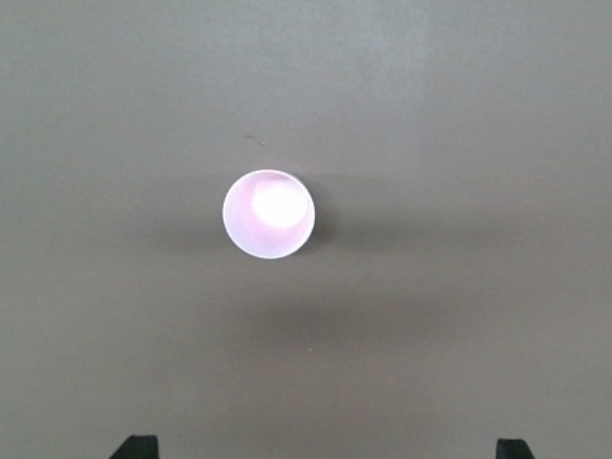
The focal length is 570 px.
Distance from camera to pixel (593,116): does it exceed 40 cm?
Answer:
Yes
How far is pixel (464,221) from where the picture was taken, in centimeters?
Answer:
55.5 cm or so.
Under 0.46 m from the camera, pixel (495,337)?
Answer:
No
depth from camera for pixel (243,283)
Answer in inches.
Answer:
Approximately 23.0 in.
